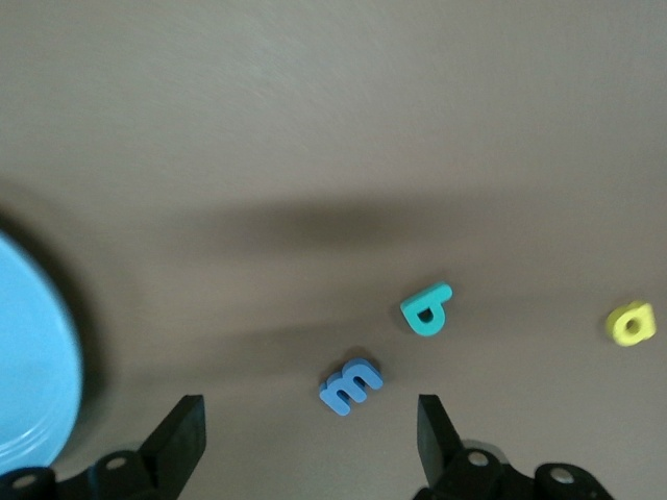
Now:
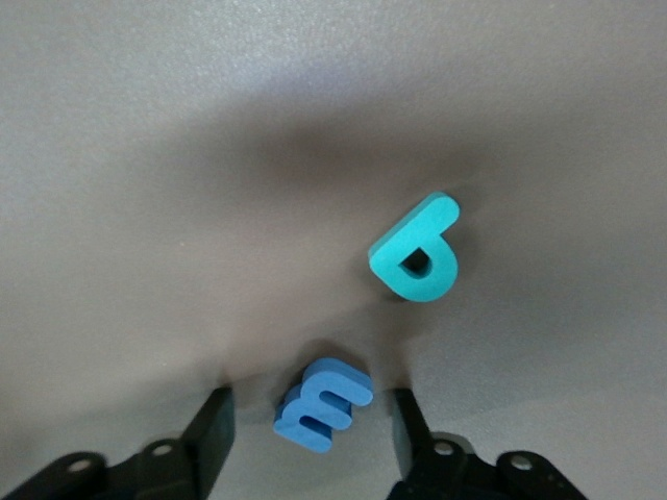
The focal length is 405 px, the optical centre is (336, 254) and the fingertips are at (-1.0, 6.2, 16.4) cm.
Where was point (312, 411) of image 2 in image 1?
[346, 387]
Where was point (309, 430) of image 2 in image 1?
[340, 399]
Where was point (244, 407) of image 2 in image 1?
[302, 380]
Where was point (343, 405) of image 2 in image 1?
[364, 387]
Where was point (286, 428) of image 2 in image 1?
[327, 396]
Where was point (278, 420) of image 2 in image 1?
[324, 390]
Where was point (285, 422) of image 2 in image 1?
[327, 392]
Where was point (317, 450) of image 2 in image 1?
[340, 414]
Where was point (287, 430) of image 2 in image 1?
[327, 397]
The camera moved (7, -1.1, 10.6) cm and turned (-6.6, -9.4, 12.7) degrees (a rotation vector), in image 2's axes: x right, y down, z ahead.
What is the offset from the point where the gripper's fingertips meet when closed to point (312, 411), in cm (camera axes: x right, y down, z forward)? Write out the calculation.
In image 1: (346, 387)
Lens distortion: small
Corrected for the turn = (346, 387) rotated by (6.6, 9.4, -12.7) degrees = (436, 327)
Shift in x = 436 - 312 = 124 px
Pixels from centre = 436 - 336 = 100 px
Depth = (focal length · move right - pixels from centre · move ahead) / shift = (405 · 7 - 100 · 10.6) / 124 = (2835 - 1060) / 124 = 1775 / 124 = 14.3 cm
Right of the camera = (x - centre x) · depth / focal length = (312 - 336) · 14.3 / 405 = -0.8 cm
Down from the camera = (y - centre y) · depth / focal length = (411 - 254) · 14.3 / 405 = 5.5 cm
From the fingertips = (right, down, depth) - fingertips = (-0.8, 5.5, 14.3) - (-1.0, 6.2, 16.4) = (0.2, -0.7, -2.1) cm
If I closed now, would that point be between the fingertips? yes
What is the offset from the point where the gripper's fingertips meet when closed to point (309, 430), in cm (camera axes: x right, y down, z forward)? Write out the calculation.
In image 1: (340, 399)
Lens distortion: small
Corrected for the turn = (340, 399) rotated by (6.6, 9.4, -12.7) degrees = (432, 339)
Shift in x = 432 - 309 = 123 px
Pixels from centre = 432 - 336 = 96 px
Depth = (focal length · move right - pixels from centre · move ahead) / shift = (405 · 7 - 96 · 10.6) / 123 = (2835 - 1017.6) / 123 = 1817.4 / 123 = 14.8 cm
Right of the camera = (x - centre x) · depth / focal length = (309 - 336) · 14.8 / 405 = -1.0 cm
Down from the camera = (y - centre y) · depth / focal length = (430 - 254) · 14.8 / 405 = 6.4 cm
From the fingertips = (right, down, depth) - fingertips = (-1.0, 6.4, 14.8) - (-1.0, 6.2, 16.4) = (0.0, 0.2, -1.6) cm
If I closed now, would that point be between the fingertips? yes
